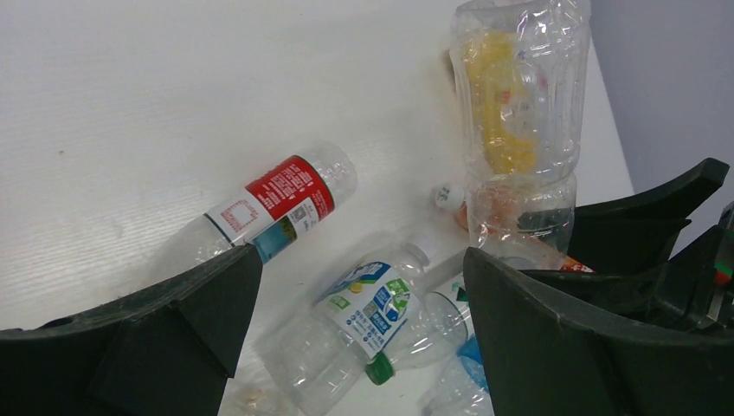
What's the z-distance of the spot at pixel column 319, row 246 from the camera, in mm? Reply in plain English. In this image, the depth of the spot at pixel column 319, row 246 is roughly 378 mm.
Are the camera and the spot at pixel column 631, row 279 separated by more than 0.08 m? Yes
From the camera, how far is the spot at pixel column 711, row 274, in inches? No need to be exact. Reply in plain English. The spot at pixel column 711, row 274 has a depth from the camera of 6 in.
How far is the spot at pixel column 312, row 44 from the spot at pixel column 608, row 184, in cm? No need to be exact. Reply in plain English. The spot at pixel column 608, row 184 lies at a distance from the spot at pixel column 312, row 44 of about 52 cm.
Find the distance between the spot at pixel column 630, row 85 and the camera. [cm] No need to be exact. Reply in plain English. The estimated depth of the spot at pixel column 630, row 85 from the camera is 63 cm.
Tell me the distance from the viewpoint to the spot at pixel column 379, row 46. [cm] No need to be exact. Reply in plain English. Looking through the camera, the spot at pixel column 379, row 46 is about 43 cm away.
